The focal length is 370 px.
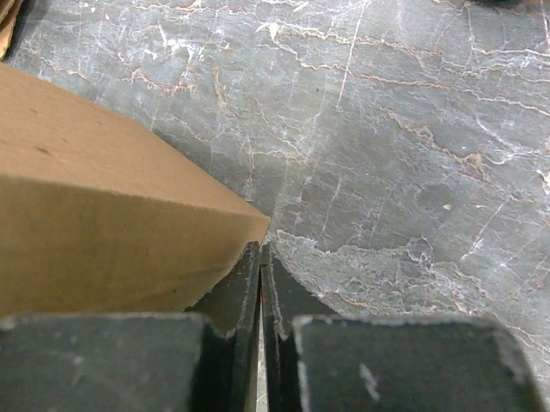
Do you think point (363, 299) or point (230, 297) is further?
point (363, 299)

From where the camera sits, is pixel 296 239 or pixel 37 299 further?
pixel 296 239

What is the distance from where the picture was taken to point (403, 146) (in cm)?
16.9

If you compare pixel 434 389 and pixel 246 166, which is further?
pixel 246 166

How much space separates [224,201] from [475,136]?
110 mm

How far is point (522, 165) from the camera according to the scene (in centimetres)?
15.4

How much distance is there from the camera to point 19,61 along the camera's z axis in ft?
0.808

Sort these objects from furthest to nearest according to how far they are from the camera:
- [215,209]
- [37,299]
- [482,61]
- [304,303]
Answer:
[482,61], [215,209], [304,303], [37,299]

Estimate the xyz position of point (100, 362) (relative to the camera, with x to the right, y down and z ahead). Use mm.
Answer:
(-15, 13, 30)

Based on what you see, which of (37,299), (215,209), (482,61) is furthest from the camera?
(482,61)

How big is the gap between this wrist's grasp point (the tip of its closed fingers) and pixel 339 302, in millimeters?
50

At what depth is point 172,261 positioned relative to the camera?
9.8 centimetres

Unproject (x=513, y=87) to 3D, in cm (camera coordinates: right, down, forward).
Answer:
(10.0, -4.9, 15.7)

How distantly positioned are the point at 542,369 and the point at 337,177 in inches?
4.42

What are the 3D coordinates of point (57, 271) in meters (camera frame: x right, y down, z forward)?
(-0.038, 0.011, 0.063)

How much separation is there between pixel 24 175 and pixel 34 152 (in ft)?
0.045

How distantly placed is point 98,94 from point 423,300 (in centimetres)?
21.3

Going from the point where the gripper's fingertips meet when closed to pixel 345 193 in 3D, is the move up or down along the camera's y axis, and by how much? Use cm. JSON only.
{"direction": "up", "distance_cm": 2.3}

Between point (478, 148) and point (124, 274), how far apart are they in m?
0.148

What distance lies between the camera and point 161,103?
20.9 cm

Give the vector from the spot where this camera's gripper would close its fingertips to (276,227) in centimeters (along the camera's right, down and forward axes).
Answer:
(0.6, -0.7, 3.5)

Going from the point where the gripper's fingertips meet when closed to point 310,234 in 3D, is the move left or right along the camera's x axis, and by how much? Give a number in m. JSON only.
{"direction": "right", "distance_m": 0.023}

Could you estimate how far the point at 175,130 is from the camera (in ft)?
0.673

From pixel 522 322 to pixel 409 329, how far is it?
0.150m

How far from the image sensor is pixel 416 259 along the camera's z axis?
0.537 feet

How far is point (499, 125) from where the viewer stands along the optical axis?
157mm

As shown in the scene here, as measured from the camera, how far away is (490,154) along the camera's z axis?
15.8cm
